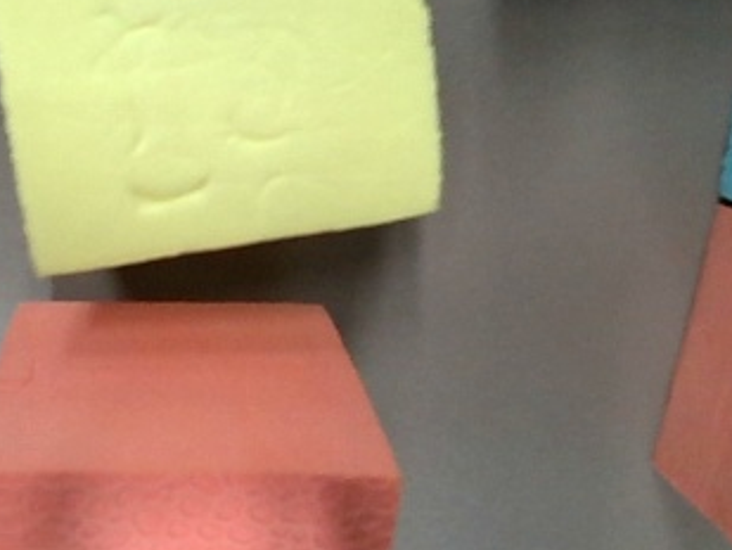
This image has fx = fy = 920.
(1) Figure out the depth difference between pixel (294, 290) and the closer pixel (53, 53)
In inches, please. Round it. Don't use digits.
Solution: three inches
(2) Based on this photo, what's the distance between pixel (53, 53) and pixel (65, 233) in inches? Round it. Don't use digits.
Solution: one inch
(3) Given pixel (700, 65) and pixel (247, 456), return the one farther from the camera.
Solution: pixel (700, 65)
(4) Estimate how far from the lens pixel (95, 323) is. In inches, please. Round it. Don't use digits.
Solution: six inches
(5) Quick one: depth of pixel (415, 406) in inches? Round it. Don't use digits.
Solution: eight inches
